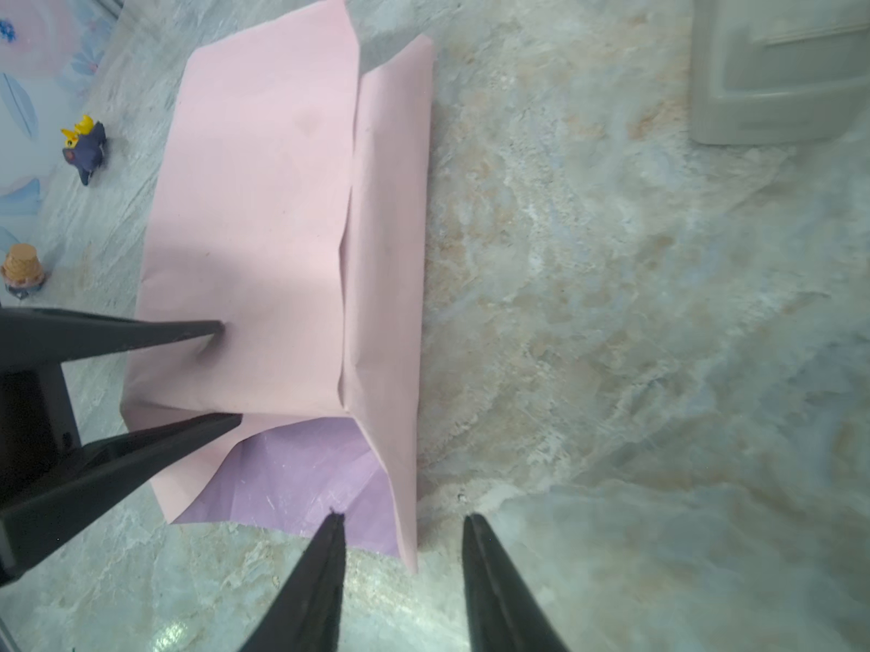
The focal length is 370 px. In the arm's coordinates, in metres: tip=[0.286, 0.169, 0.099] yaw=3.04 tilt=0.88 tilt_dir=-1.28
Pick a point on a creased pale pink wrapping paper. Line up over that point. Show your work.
Creased pale pink wrapping paper: at (291, 141)
Going straight down, the gripper lands at: (491, 501)
Gap right in the picture ≈ -0.068 m
Gap up in the picture ≈ 0.155 m
Picture right, in the arm's axes = (cos(yaw), sin(yaw)) = (cos(3.04), sin(3.04)) = (-0.995, 0.101)
Picture up, in the arm's axes = (-sin(yaw), cos(yaw)) = (-0.101, -0.995)
Move = gap right × picture right + gap up × picture up = -0.068 × (-0.995, 0.101) + 0.155 × (-0.101, -0.995) = (0.052, -0.161) m
Target = tip + move = (0.286, 0.169) + (0.052, -0.161) = (0.338, 0.008) m
Distance to move = √(0.052² + (-0.161)²) = 0.169 m
Lined up before moving (within 0.02 m)? 0.169 ≥ 0.02, so no
